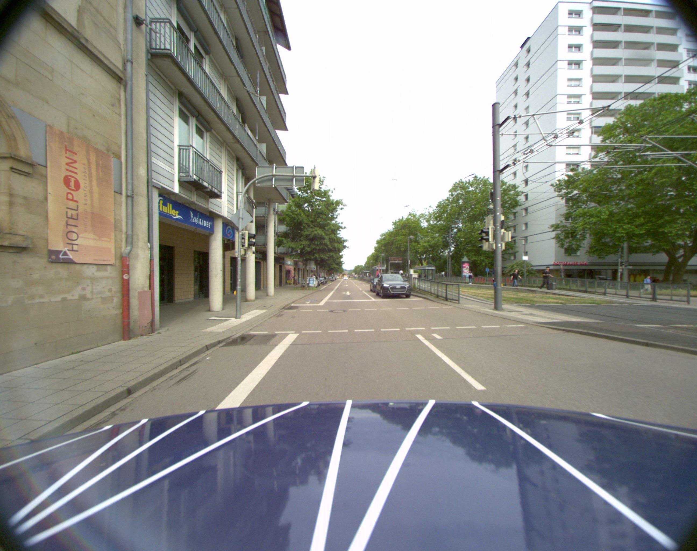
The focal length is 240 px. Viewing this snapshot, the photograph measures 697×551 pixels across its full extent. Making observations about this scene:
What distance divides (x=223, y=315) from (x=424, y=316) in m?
8.02

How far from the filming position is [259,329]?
7585 mm

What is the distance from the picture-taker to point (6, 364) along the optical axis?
3.48 meters

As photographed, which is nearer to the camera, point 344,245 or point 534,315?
point 534,315

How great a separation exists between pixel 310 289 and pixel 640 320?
2414cm

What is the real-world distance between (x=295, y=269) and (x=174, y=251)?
31591 millimetres

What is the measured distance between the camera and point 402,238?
61510mm

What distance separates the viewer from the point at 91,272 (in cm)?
463

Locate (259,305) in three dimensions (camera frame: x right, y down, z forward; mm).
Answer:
(-4737, 1425, 12755)

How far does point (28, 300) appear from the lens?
373 cm

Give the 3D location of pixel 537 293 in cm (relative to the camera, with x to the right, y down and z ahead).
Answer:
(1378, 115, 1796)

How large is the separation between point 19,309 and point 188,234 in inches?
453

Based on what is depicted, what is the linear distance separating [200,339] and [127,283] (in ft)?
6.59

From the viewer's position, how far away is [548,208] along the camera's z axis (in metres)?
41.8

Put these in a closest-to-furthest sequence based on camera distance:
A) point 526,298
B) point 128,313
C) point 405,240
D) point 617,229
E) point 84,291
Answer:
point 84,291, point 128,313, point 526,298, point 617,229, point 405,240

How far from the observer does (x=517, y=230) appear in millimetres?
49202

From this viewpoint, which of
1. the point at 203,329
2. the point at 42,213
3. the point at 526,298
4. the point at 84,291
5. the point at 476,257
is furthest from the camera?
the point at 476,257

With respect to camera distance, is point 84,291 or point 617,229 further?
point 617,229

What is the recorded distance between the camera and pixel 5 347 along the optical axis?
11.4 feet

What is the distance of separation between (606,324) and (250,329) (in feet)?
35.9

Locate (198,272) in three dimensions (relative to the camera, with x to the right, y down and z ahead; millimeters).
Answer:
(-9542, -324, 15370)

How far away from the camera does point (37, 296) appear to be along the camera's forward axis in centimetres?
385

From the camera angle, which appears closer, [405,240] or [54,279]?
[54,279]
